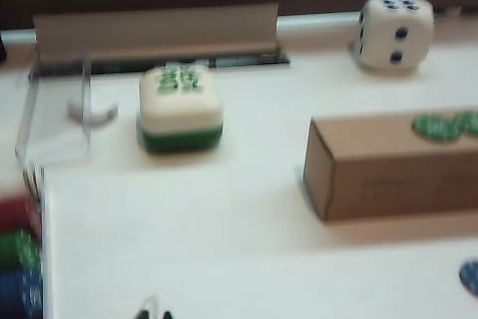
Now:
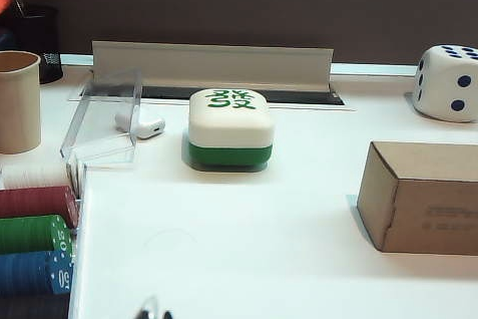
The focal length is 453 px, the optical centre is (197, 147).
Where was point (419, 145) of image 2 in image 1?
[355, 120]
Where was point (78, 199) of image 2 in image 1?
[39, 203]
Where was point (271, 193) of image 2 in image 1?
[224, 172]
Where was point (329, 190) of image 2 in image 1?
[278, 162]
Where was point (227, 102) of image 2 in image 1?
[176, 84]
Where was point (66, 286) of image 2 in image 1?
[38, 303]
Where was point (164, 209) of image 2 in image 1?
[125, 202]
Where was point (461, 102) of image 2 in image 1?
[399, 54]
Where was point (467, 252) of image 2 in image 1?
[400, 214]
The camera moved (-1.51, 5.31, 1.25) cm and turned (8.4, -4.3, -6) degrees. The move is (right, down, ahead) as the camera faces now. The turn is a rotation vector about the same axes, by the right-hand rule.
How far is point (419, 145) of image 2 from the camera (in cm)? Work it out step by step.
Match in image 1: (355, 120)
Lens distortion: small
With the camera's turn undone = (355, 120) rotated by (-8.4, 4.3, 6) degrees = (394, 206)
Disparity in y = 206 - 145 = 61 px
Pixels from centre = 206 - 147 = 59 px
Depth = (focal length · move down - pixels from centre · move ahead) / disparity = (453 · 5.31 - 59 · 1.25) / 61 = (2405.43 - 73.75) / 61 = 2331.68 / 61 = 38.2 cm
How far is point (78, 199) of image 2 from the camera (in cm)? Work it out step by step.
Match in image 1: (39, 203)
Lens distortion: small
With the camera's turn undone = (39, 203) rotated by (-8.4, 4.3, 6) degrees = (64, 255)
Disparity in y = 255 - 199 = 56 px
Pixels from centre = 255 - 147 = 108 px
Depth = (focal length · move down - pixels from centre · move ahead) / disparity = (453 · 5.31 - 108 · 1.25) / 56 = (2405.43 - 135) / 56 = 2270.43 / 56 = 40.5 cm
